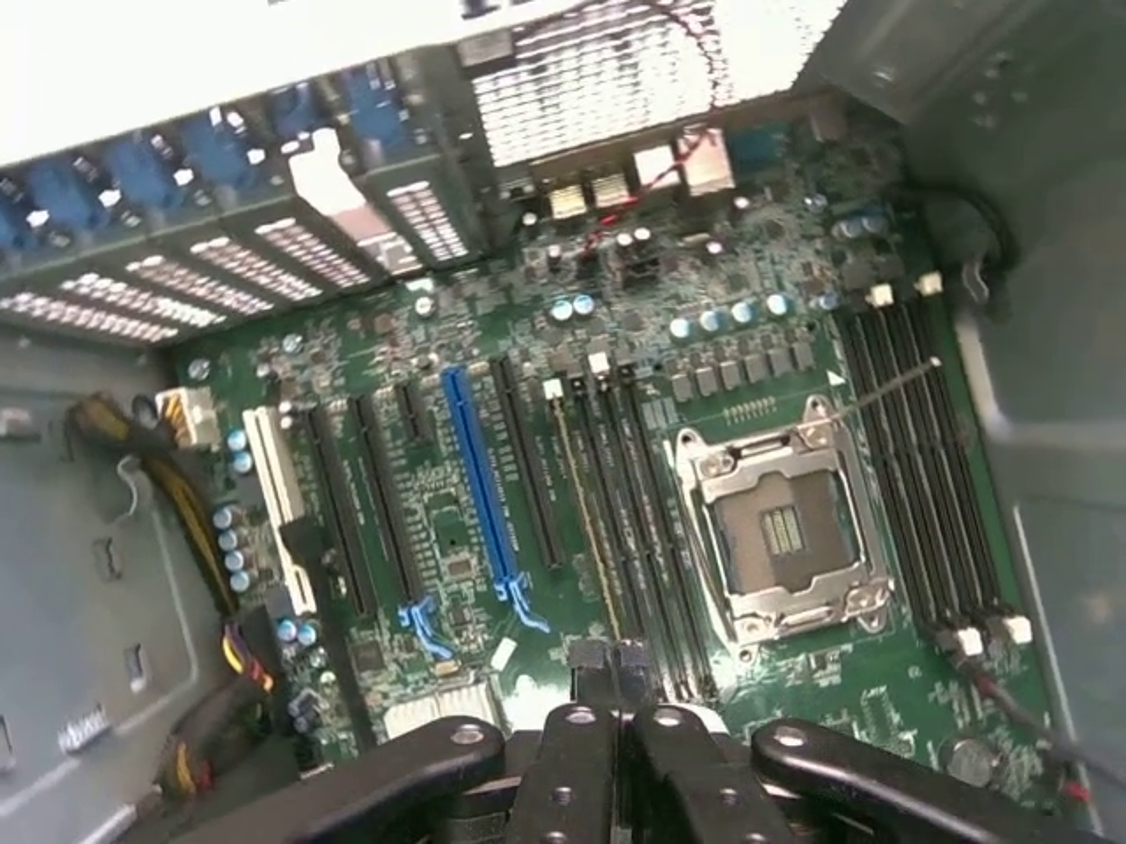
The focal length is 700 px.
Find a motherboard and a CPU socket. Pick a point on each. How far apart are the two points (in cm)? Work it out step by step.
Motherboard: pixel (674, 429), depth ~ 29.3 cm
CPU socket: pixel (787, 545), depth ~ 28.9 cm
Offset in the image plane ~ 6.7 cm
Depth offset = 29.3 - 28.9 = 0.4 cm
Straight-line distance = sqrt(offset in the image plane**2 + depth offset**2) = sqrt(6.7**2 + 0.4**2) = 6.7 cm
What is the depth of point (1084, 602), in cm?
25.8
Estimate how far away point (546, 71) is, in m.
0.197
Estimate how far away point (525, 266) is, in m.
0.294
